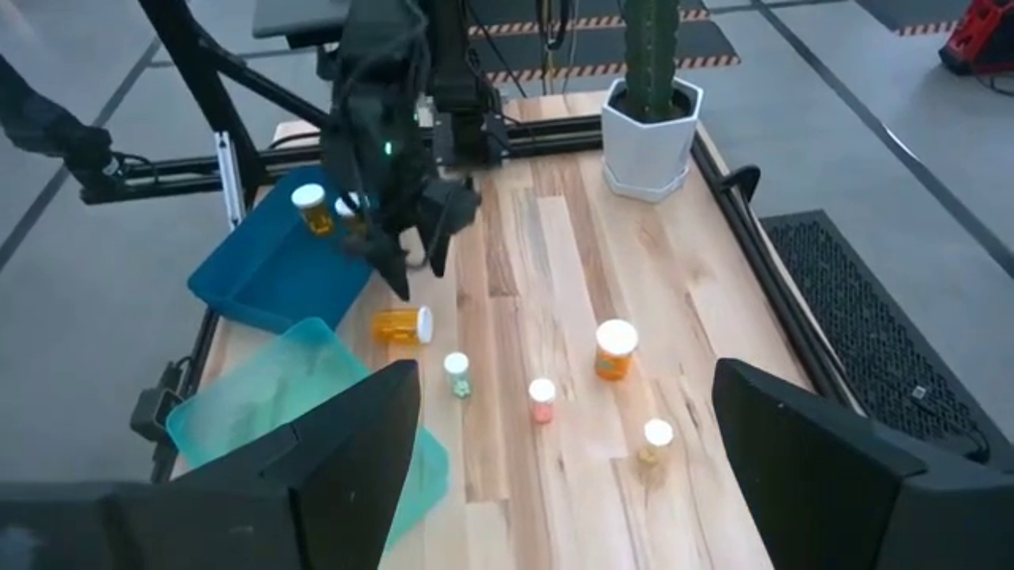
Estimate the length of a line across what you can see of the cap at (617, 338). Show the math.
Real size ~ 4.5 cm
Edge pixels: (596, 338), (637, 338)
Size in pixels = 637 - 596 = 41 px
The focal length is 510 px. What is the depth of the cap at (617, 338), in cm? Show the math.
Distance from the camera = focal length * real size / size in pixels = 510 * 4.5 / 41 = 56.0 cm
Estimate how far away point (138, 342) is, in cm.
171.6
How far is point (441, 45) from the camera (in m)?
0.713
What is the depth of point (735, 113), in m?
2.526
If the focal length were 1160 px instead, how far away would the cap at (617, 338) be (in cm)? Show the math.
Distance from the camera = focal length * real size / size in pixels = 1160 * 4.5 / 41 = 127.3 cm
